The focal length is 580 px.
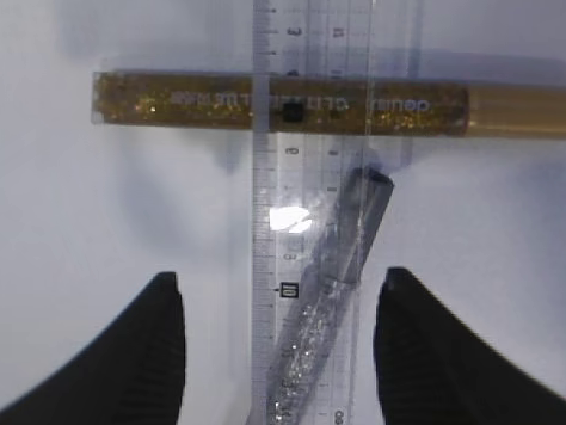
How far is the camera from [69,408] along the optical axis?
0.074 metres

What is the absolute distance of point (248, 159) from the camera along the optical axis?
6.60 inches

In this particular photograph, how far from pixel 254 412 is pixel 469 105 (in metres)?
0.109

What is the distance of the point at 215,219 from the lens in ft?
0.575

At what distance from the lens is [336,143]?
0.504ft

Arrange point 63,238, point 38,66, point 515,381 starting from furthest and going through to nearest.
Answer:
point 63,238 → point 38,66 → point 515,381

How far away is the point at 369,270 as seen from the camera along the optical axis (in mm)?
178

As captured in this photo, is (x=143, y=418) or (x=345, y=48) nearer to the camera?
(x=143, y=418)

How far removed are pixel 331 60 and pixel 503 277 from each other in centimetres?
8.3

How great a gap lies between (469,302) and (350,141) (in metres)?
0.064

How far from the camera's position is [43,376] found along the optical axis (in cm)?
20.3

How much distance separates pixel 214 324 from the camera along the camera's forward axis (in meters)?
0.189

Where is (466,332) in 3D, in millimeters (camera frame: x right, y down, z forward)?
(28, 18, 93)

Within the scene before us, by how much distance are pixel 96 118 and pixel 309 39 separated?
0.062 metres

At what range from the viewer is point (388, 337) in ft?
0.360

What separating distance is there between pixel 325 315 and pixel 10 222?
0.329 feet

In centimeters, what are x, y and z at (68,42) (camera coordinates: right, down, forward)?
(-5.9, -4.7, 15.9)

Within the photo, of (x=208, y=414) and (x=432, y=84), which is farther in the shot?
(x=208, y=414)

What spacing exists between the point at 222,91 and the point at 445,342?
8.8 cm

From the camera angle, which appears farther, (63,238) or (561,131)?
(63,238)

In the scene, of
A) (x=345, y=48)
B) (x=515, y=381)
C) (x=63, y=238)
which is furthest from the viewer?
(x=63, y=238)

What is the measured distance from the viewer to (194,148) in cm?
16.8

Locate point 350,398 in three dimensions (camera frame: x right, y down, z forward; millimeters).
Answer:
(21, 57, 188)
